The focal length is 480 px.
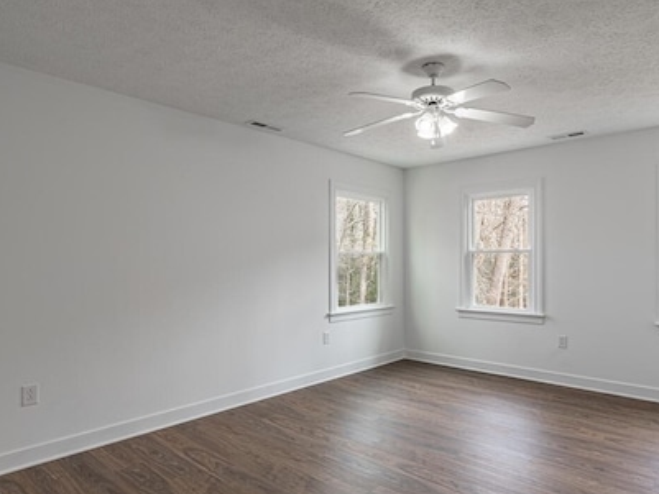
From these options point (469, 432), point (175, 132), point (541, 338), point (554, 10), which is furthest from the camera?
point (541, 338)

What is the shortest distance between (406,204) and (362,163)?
90 cm

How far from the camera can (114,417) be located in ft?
11.6

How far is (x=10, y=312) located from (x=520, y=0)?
133 inches

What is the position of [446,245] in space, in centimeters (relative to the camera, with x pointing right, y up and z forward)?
(142, 1, 559)

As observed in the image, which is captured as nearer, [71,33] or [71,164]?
[71,33]

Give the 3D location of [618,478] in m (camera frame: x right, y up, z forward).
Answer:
(1.69, -1.35, 2.56)

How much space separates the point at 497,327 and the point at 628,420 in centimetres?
173

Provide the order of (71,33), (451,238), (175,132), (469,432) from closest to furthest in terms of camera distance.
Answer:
1. (71,33)
2. (469,432)
3. (175,132)
4. (451,238)

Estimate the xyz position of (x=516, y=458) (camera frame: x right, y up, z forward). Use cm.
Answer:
(121, -136, 289)

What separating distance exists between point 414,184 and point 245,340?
2912 mm

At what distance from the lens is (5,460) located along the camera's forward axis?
307 cm

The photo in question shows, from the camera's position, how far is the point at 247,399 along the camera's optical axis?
4301 millimetres

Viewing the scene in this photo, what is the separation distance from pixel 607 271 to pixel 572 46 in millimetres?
2514

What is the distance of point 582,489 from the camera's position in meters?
2.45

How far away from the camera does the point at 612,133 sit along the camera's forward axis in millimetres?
4254

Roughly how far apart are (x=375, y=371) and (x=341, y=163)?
2.37 metres

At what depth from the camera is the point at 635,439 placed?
10.2 feet

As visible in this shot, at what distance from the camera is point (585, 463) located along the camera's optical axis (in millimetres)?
2773

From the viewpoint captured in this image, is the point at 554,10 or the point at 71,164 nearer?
the point at 554,10

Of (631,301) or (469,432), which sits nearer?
(469,432)

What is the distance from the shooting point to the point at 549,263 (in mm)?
4694

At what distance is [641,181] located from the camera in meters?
4.09
